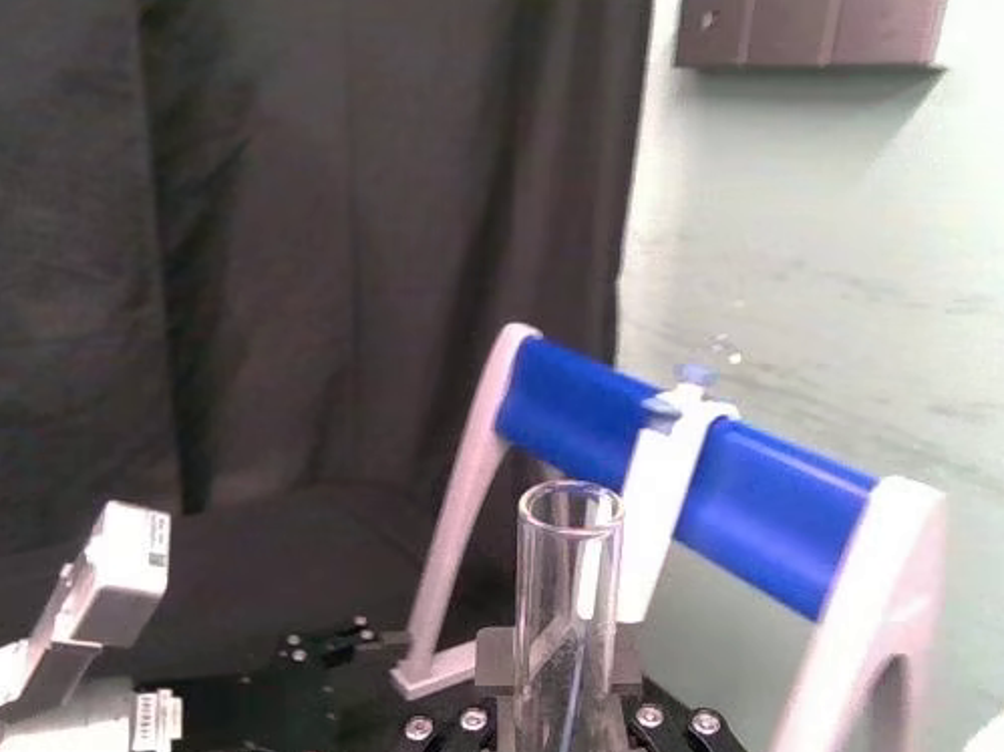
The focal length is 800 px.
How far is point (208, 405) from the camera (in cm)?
79.5
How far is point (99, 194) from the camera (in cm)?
65.3
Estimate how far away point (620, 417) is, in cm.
45.7
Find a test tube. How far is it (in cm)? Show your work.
Position in the image: (556, 678)
Endpoints: (513, 645), (612, 650)
Size in the image = √((612 − 513)² + (650 − 645)²) = 99 px
Real size ≈ 1.6 cm
Distance from the camera = focal length × real size ÷ size in the image = 800 × 1.6 ÷ 99 = 12.9 cm
